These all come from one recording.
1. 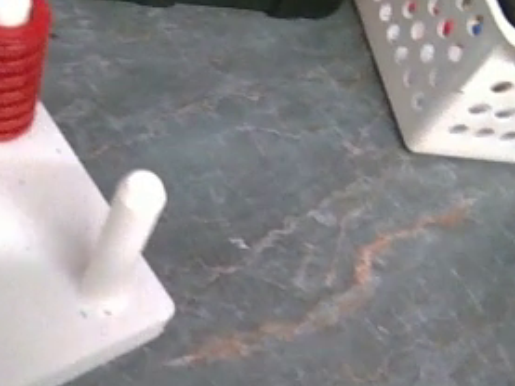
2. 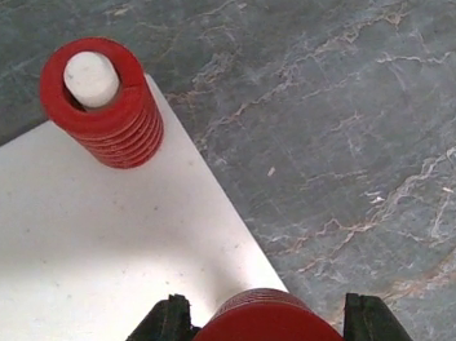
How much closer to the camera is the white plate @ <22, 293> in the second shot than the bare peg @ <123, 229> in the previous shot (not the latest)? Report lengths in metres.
0.042 metres
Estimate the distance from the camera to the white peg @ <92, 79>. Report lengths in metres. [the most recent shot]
0.138 metres
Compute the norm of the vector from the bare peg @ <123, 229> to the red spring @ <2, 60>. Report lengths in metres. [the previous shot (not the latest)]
0.070 metres
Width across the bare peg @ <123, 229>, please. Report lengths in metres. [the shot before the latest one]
0.014 metres
